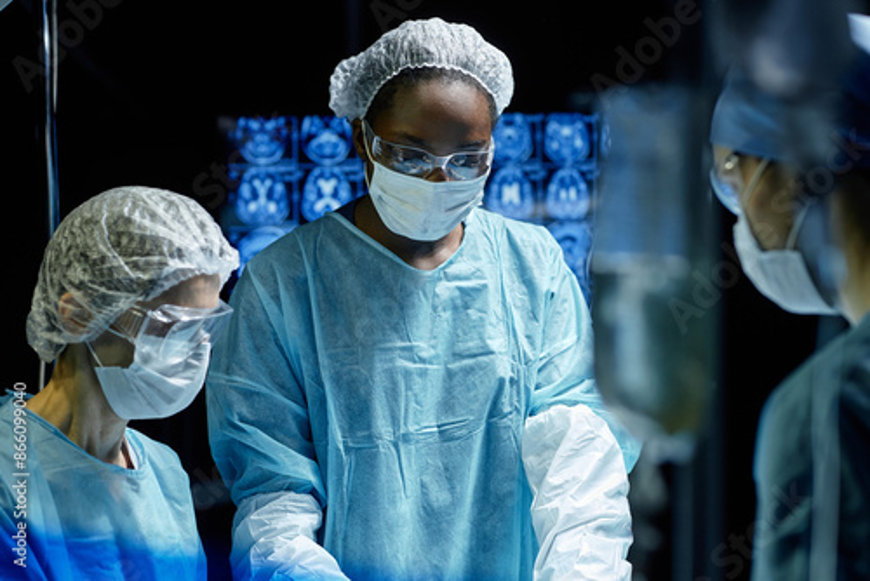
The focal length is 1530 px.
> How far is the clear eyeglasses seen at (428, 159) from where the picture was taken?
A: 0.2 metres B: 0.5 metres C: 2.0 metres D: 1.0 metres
C
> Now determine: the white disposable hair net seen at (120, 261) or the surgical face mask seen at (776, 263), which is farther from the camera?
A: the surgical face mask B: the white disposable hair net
B
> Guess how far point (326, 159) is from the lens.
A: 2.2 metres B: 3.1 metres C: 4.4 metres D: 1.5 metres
A
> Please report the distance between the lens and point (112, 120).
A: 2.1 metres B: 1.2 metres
A
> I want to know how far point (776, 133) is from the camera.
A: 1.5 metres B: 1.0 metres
A
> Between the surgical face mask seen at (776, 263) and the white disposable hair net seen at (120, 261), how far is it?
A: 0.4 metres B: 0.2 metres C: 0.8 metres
C
